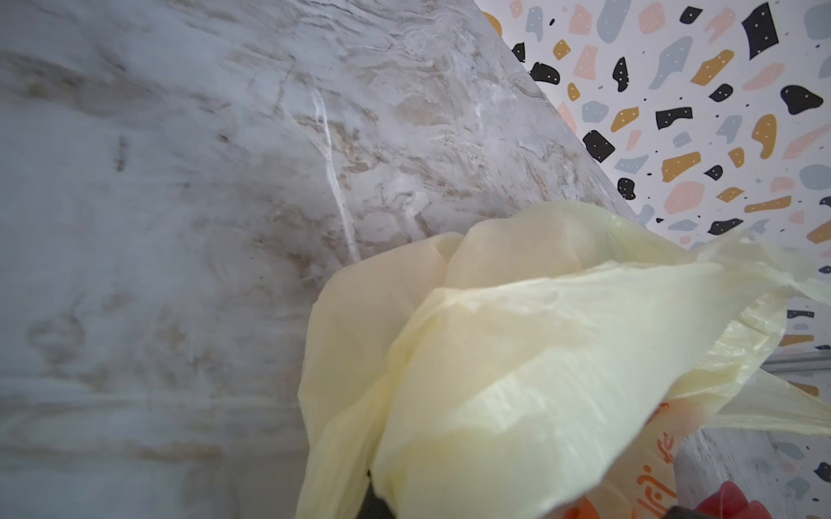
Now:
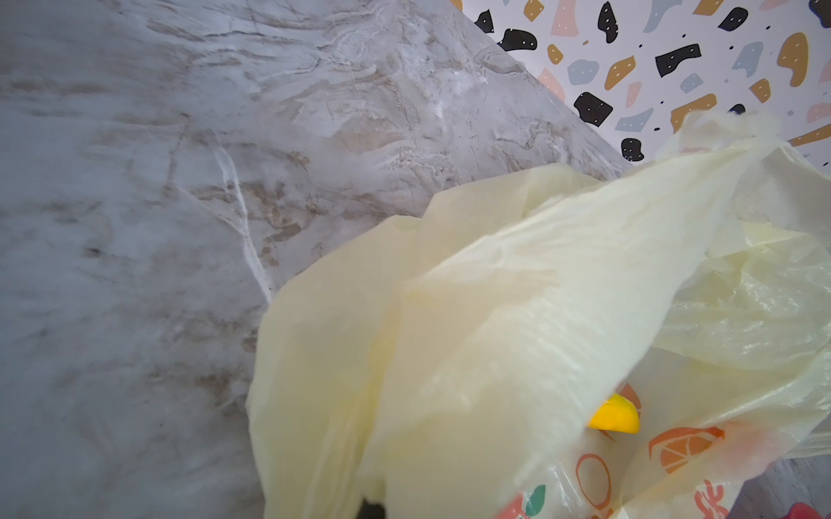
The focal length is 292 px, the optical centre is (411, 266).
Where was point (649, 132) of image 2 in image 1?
[642, 175]
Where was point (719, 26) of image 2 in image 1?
[710, 96]
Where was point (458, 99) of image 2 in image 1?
[493, 106]
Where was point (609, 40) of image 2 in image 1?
[620, 90]
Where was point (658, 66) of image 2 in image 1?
[656, 120]
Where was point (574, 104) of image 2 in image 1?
[583, 138]
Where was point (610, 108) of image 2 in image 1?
[613, 148]
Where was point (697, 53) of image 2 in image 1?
[690, 115]
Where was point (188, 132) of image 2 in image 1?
[294, 71]
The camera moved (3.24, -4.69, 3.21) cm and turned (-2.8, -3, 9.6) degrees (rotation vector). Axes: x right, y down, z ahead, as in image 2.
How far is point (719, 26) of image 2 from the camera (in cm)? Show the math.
Same point in image 1: (710, 96)
Lens distortion: small, but non-square pixels can throw off triangulation
Estimated depth ≈ 34.0 cm
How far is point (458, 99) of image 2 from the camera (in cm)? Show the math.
Same point in image 1: (493, 106)
Lens distortion: small, but non-square pixels can throw off triangulation
Estimated depth ≈ 28.0 cm
